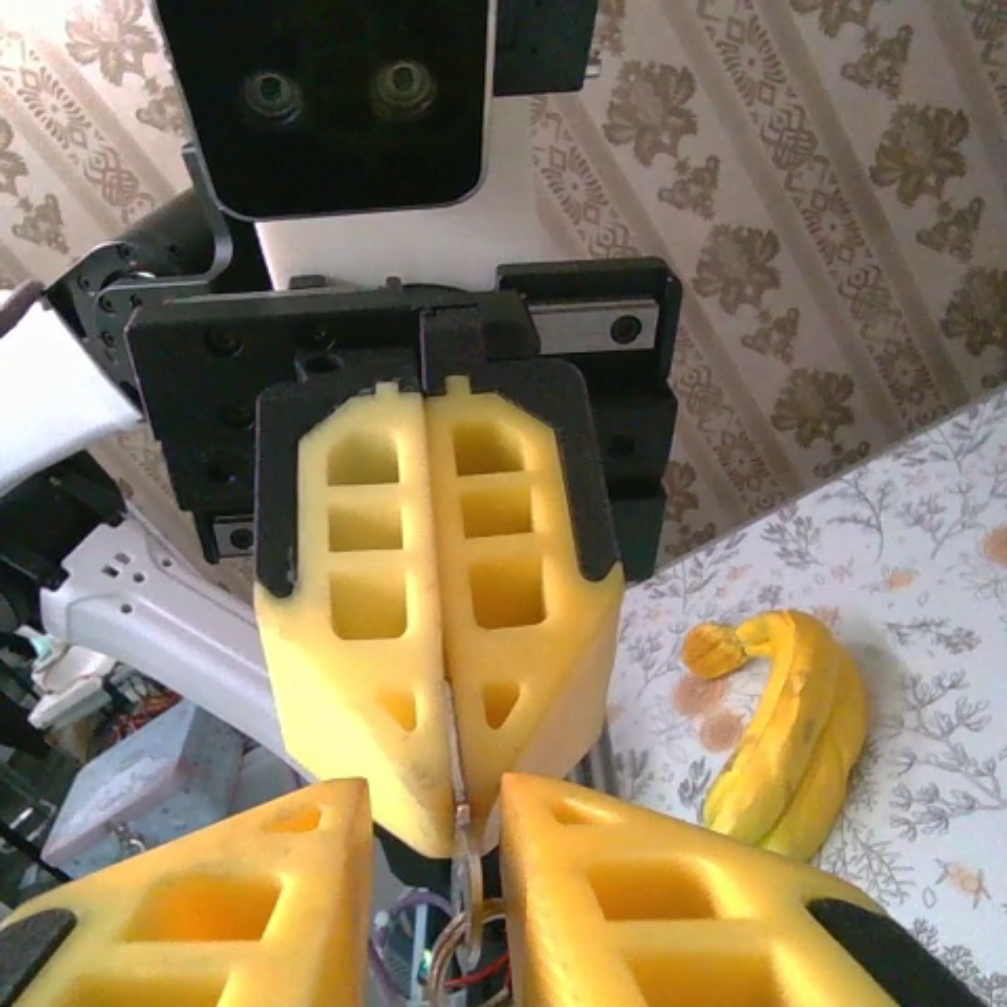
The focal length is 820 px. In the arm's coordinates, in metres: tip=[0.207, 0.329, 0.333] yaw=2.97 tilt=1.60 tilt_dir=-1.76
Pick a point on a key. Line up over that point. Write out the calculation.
Key: at (458, 756)
Where the gripper would land: (448, 828)
Offset right in the image ≈ 0.003 m
Offset up in the image ≈ 0.009 m
Image right, in the arm's axes = (cos(yaw), sin(yaw)) = (cos(2.97), sin(2.97)) = (-0.985, 0.171)
Image up, in the arm's axes = (-sin(yaw), cos(yaw)) = (-0.171, -0.985)
Move = offset right × image right + offset up × image up = 0.003 × (-0.985, 0.171) + 0.009 × (-0.171, -0.985) = (-0.004, -0.008) m
Goal = tip + move = (0.207, 0.329) + (-0.004, -0.008) = (0.203, 0.321) m
Length of the move = √((-0.004)² + (-0.008)²) = 0.009 m
Lined up already (within 0.02 m)? 0.009 < 0.02, so yes
